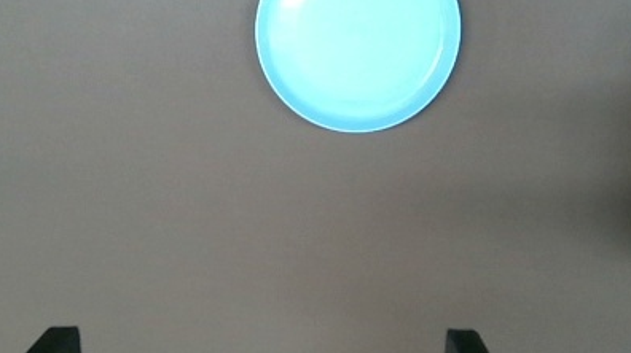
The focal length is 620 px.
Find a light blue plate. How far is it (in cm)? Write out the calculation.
Location: (357, 11)
Opposite edges: (255, 30), (459, 30)
Size in pixels = 459 - 255 = 204 px
Actual size ~ 18.5 cm
Depth = focal length * actual size / size in pixels = 620 * 18.5 / 204 = 56.2 cm
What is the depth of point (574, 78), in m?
0.56
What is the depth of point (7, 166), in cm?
64.3
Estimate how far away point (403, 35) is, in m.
0.57
